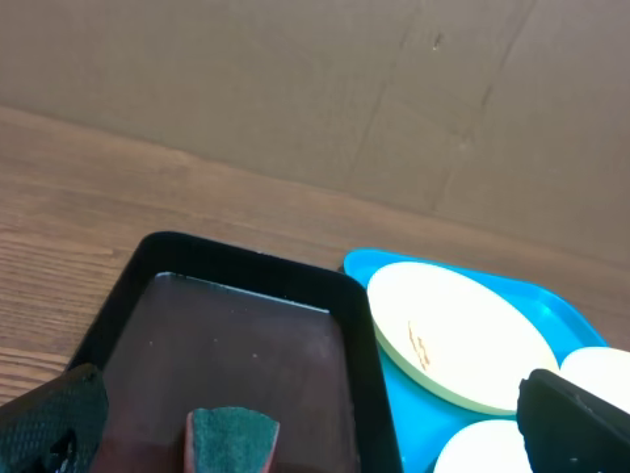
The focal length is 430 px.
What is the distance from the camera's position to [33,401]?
7.3 cm

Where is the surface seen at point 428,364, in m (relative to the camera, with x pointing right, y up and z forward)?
(0.098, -0.110, 0.366)

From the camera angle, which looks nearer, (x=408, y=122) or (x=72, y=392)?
(x=72, y=392)

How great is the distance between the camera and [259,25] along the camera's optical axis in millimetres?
525

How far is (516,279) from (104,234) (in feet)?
1.659

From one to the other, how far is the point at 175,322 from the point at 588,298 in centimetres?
56.6

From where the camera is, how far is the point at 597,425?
7.1 centimetres

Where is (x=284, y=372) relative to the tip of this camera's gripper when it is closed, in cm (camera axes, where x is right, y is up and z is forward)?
(-2.1, -6.6, 21.7)

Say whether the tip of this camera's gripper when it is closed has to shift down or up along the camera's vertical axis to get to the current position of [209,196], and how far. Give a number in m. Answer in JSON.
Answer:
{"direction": "up", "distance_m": 0.081}

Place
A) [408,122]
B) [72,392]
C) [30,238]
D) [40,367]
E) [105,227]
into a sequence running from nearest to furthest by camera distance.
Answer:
1. [72,392]
2. [40,367]
3. [30,238]
4. [105,227]
5. [408,122]

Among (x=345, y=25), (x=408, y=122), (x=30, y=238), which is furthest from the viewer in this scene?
(x=408, y=122)

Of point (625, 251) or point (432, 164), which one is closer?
point (432, 164)

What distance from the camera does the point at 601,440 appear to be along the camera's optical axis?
2.74 inches

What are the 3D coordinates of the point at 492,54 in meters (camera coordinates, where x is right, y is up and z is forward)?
(0.237, 0.242, 0.566)

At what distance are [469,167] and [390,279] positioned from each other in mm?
300

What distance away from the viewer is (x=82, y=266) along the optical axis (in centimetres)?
34.3

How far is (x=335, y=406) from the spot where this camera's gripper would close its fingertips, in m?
0.224

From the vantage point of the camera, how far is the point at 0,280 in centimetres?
30.5

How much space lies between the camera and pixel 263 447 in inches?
9.22

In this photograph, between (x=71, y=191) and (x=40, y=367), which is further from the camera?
(x=71, y=191)

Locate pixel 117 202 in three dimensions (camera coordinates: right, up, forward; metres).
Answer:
(-0.202, 0.034, 0.433)

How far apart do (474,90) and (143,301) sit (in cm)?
50.5

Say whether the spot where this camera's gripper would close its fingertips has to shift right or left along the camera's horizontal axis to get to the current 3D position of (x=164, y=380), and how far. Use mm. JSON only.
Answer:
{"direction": "left", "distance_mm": 96}

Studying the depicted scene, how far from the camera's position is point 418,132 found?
24.01 inches

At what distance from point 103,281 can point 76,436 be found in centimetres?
27.9

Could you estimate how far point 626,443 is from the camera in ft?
0.212

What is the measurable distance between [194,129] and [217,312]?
0.328 m
